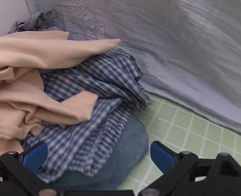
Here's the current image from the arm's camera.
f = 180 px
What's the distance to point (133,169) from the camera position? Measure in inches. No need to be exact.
10 inches
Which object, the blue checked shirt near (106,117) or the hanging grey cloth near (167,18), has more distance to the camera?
the hanging grey cloth
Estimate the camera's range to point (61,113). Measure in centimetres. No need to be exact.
21 centimetres
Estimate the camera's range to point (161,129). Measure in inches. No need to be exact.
13 inches
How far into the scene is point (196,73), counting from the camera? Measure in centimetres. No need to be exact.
36 centimetres
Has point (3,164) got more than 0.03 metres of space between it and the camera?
yes
